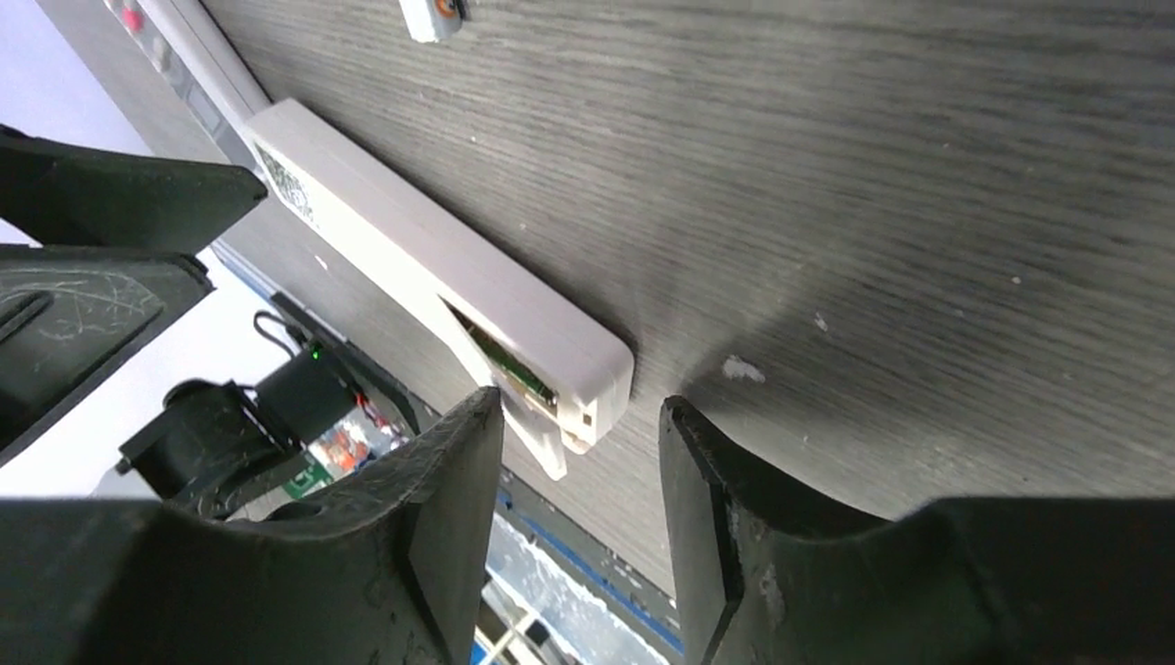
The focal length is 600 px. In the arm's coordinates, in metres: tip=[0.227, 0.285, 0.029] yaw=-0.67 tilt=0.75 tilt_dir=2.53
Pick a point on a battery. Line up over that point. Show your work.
Battery: at (426, 31)
Spot straight below the gripper: (578, 402)
Offset right in the picture ~ -0.042 m
Offset up in the picture ~ 0.076 m
Picture right, in the arm's axes = (cos(yaw), sin(yaw)) = (cos(-0.67), sin(-0.67)) = (0.784, -0.621)
Picture up, in the arm's axes = (-sin(yaw), cos(yaw)) = (0.621, 0.784)
Move = offset right * picture right + offset up * picture up = -0.042 * (0.784, -0.621) + 0.076 * (0.621, 0.784) = (0.014, 0.086) m
Target = tip + move = (0.227, 0.285) + (0.014, 0.086) = (0.241, 0.371) m
Length of the move = sqrt(0.014**2 + 0.086**2) = 0.087 m
Already lined up (within 0.02 m)? 0.087 >= 0.02, so no
